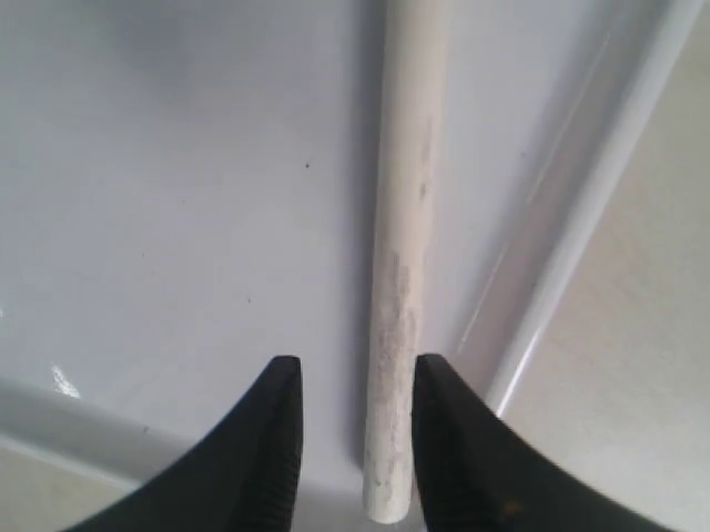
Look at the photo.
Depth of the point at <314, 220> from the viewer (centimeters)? 15.1
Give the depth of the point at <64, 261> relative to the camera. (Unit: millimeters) 167
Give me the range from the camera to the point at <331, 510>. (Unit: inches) 7.2
